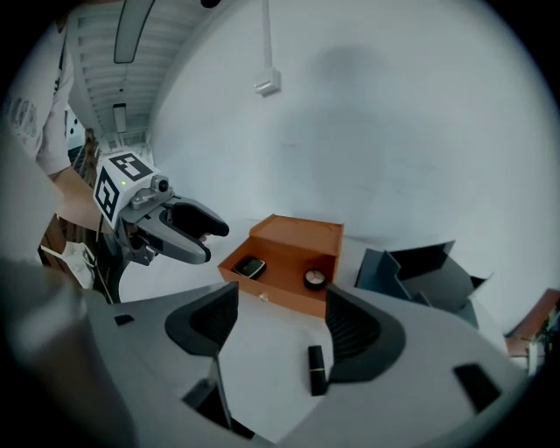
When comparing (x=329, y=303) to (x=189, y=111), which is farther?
(x=189, y=111)

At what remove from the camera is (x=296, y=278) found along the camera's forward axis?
291 millimetres

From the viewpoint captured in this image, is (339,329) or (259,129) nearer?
(339,329)

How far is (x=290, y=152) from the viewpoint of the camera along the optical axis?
0.45 m

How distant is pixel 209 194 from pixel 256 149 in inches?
22.16

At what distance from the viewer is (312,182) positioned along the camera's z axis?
446mm

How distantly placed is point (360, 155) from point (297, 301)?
40.5cm

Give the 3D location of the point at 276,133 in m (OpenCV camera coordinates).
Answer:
(-0.017, -0.331, 0.447)

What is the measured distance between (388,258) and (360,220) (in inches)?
9.99

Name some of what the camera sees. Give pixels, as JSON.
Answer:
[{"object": "black lipstick", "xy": [315, 370]}]

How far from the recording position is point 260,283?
0.735 ft

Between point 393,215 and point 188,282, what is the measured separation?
0.61 meters

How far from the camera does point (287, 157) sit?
462 mm

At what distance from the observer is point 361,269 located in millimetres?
218

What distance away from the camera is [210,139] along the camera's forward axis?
0.67m

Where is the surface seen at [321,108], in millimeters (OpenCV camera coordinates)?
(127, -353, 330)

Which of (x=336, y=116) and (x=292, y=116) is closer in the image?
(x=336, y=116)

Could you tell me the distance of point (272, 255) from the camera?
0.36m
